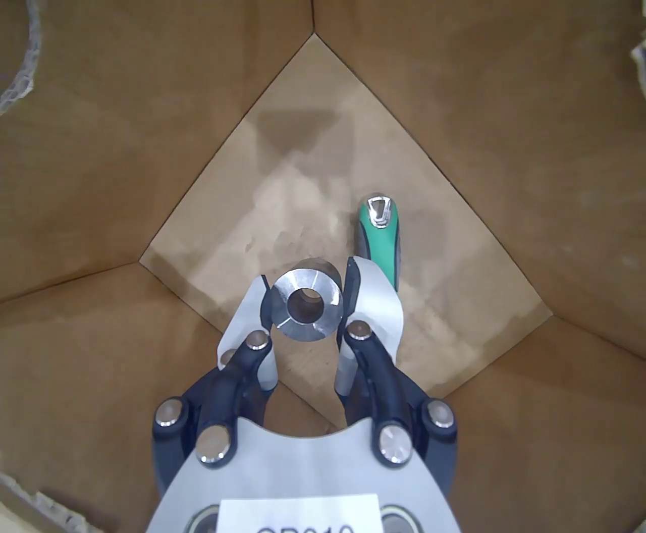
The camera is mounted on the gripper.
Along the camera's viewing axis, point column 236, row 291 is 20.8 centimetres out.
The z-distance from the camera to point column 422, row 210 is 18.9 centimetres.
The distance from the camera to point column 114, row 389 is 12.4 centimetres.
